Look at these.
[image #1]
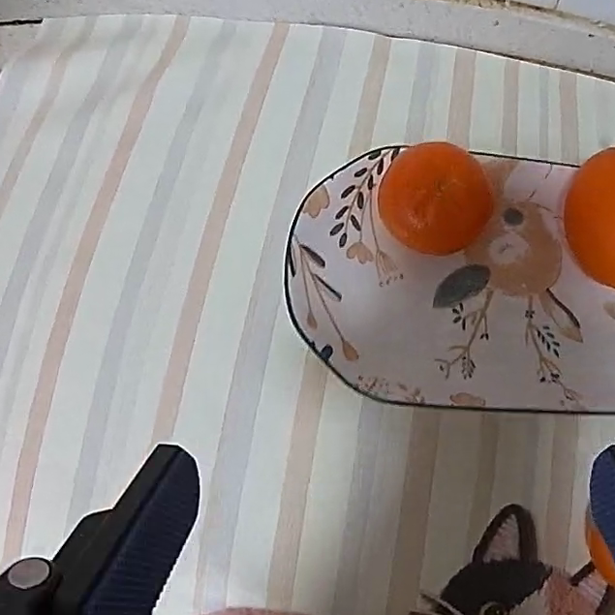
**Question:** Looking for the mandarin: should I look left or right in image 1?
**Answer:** Right

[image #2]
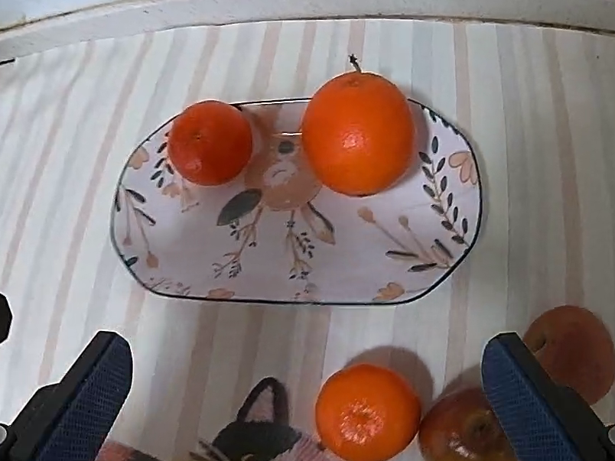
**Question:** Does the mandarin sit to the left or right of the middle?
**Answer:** Left

